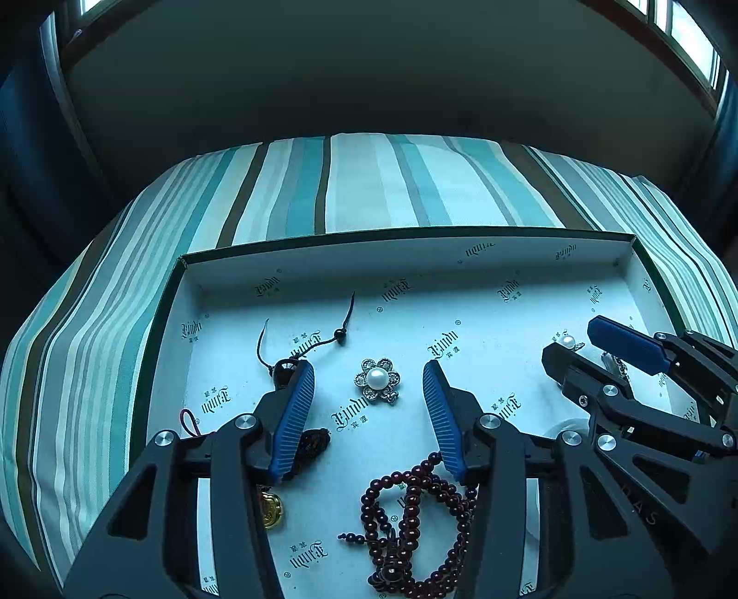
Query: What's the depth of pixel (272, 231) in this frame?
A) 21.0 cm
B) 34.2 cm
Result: A) 21.0 cm
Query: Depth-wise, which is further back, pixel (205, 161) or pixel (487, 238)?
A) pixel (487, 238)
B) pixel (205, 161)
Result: B) pixel (205, 161)
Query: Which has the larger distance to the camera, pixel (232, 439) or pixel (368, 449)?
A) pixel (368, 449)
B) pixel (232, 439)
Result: A) pixel (368, 449)
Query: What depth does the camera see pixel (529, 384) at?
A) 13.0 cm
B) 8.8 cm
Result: A) 13.0 cm
